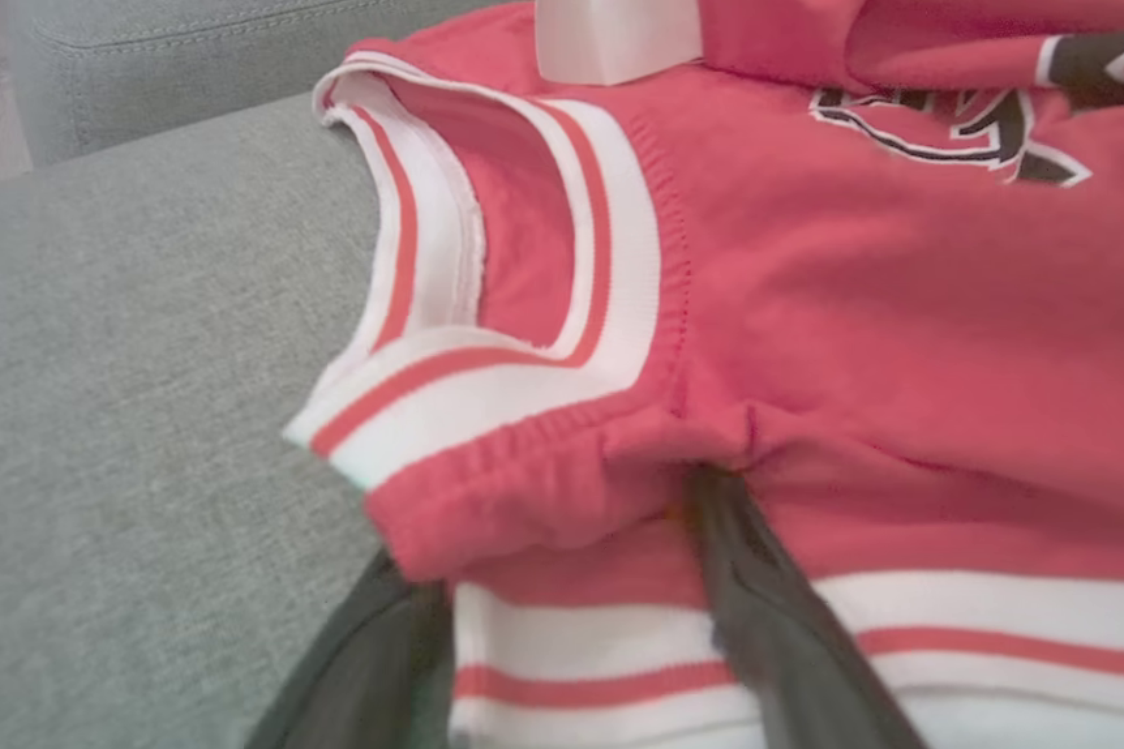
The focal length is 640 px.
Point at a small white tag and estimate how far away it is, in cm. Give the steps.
Position in the image: (621, 34)
Endpoints: (534, 34), (699, 20)
Size in the image = √((699 − 534)² + (34 − 20)²) = 166 px
Actual size ≈ 4.9 cm
Distance = focal length × actual size / size in the image = 640 × 4.9 / 166 = 18.9 cm
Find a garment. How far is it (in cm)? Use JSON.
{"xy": [951, 262], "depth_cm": 9.6}
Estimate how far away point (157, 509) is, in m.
0.100
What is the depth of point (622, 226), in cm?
12.4
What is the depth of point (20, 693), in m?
0.083
